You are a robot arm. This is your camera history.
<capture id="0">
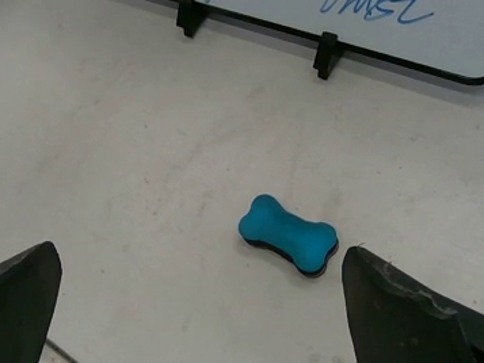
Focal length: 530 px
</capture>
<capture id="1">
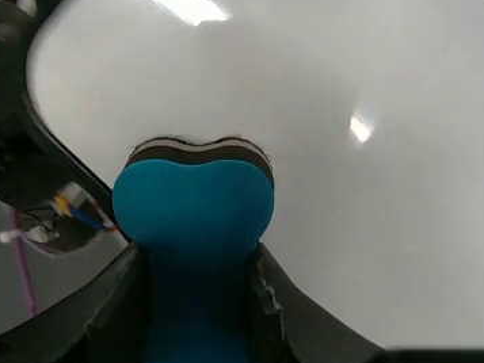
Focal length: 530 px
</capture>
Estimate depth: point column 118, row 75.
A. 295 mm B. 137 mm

B

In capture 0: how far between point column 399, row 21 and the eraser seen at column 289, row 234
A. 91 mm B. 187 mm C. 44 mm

B

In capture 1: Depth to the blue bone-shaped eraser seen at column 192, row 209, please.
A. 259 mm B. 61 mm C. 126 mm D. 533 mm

C

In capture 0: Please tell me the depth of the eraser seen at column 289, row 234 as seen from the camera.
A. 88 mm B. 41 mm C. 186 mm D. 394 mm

D

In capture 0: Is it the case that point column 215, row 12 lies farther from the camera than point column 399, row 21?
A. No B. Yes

B

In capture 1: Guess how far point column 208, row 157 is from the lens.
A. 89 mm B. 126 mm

B

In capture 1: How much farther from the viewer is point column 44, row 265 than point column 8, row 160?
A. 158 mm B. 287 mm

A

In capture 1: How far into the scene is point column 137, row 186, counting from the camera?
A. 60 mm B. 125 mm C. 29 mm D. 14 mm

B

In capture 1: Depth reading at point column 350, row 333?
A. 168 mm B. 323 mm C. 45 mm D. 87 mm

D

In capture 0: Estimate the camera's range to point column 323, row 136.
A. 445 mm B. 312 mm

A

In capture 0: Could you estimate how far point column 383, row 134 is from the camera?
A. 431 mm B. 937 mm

A

